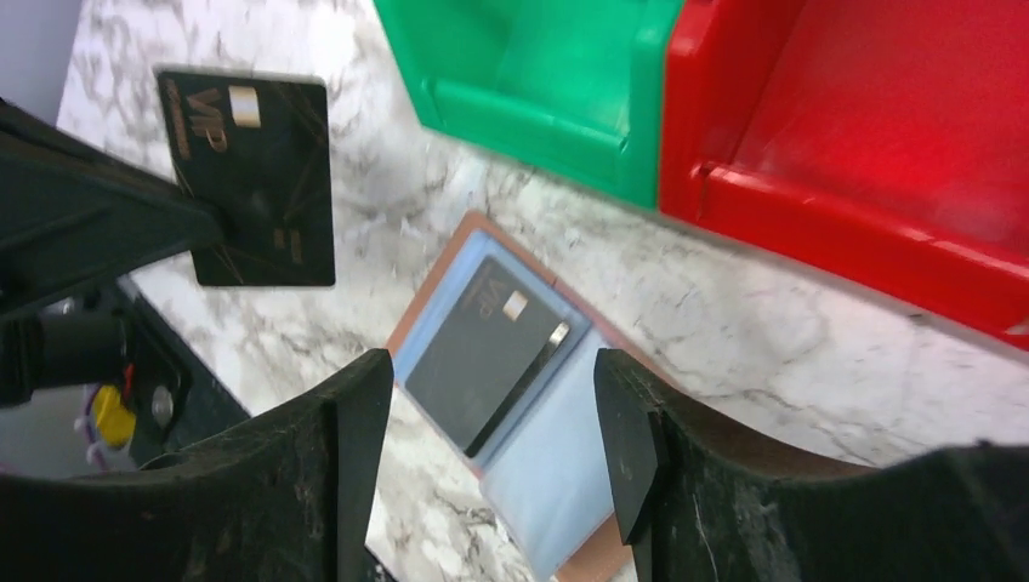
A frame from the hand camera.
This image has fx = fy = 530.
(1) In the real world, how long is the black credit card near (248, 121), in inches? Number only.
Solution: 3.2
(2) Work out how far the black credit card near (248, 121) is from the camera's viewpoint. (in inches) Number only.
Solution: 7.3
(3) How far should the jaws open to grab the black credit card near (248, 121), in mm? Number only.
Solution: 53
